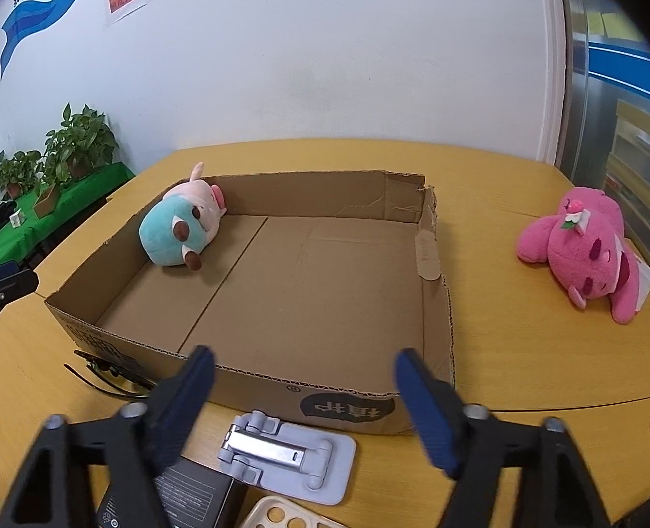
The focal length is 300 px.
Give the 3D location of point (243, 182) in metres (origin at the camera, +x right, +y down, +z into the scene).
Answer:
(-0.141, -0.145, 0.498)

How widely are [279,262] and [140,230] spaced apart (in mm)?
220

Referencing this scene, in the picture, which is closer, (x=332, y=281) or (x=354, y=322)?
(x=354, y=322)

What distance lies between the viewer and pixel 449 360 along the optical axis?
193 mm

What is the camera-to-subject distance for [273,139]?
943mm

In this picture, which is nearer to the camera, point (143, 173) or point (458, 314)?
point (458, 314)

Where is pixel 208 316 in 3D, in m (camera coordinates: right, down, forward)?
(-0.143, 0.065, 0.342)

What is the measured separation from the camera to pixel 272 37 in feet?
2.313

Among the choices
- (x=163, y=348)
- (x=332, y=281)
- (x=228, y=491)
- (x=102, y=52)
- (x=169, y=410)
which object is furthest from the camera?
(x=102, y=52)

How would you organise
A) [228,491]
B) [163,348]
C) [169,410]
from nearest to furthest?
1. [169,410]
2. [228,491]
3. [163,348]

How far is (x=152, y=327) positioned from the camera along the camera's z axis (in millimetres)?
328

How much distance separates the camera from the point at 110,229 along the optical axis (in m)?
0.562

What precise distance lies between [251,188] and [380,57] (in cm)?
58.0

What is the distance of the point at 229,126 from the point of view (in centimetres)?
93.6

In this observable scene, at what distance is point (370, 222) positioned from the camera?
47.7 cm

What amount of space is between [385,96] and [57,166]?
1.270 metres

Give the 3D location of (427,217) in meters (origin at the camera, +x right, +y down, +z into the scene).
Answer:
(0.133, -0.060, 0.368)

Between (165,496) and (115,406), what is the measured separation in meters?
0.153

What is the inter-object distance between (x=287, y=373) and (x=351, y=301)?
0.116 meters

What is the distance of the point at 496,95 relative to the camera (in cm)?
67.5

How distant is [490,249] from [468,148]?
54.9cm

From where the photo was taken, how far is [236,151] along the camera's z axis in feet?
2.918

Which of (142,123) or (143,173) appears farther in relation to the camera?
(142,123)
